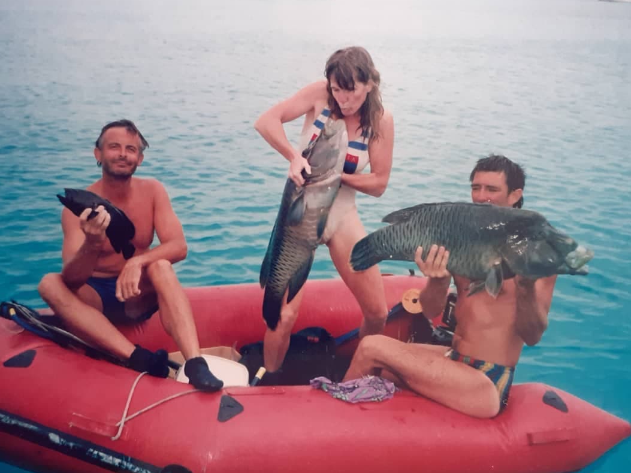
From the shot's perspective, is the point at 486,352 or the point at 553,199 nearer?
the point at 486,352

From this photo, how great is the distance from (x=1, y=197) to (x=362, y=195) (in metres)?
5.46

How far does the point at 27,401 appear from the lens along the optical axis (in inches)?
128

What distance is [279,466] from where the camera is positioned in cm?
308

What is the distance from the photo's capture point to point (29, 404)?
3.24 m

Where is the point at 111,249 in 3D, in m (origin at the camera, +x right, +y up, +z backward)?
(-1.27, -0.08, -3.99)

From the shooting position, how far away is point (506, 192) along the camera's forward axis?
11.1 feet

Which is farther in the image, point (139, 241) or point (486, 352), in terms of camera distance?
point (139, 241)

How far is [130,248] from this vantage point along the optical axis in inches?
144

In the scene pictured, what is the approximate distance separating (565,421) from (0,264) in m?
5.94

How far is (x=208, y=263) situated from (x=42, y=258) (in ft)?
6.00

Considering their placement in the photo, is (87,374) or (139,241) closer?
(87,374)

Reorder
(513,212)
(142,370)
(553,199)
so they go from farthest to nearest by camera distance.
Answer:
(553,199) → (142,370) → (513,212)

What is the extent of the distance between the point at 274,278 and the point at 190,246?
15.3ft

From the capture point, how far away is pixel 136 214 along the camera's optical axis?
13.3ft

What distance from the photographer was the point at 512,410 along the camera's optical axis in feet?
11.3

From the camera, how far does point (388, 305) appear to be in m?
4.58

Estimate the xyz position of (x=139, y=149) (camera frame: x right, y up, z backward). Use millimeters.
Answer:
(-1074, 531, -3901)

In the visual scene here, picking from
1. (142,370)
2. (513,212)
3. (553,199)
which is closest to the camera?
(513,212)

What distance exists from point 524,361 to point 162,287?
11.1 feet

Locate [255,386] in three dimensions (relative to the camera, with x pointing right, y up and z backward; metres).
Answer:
(-0.34, -0.85, -3.61)

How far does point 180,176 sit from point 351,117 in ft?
24.4

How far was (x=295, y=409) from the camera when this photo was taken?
128 inches
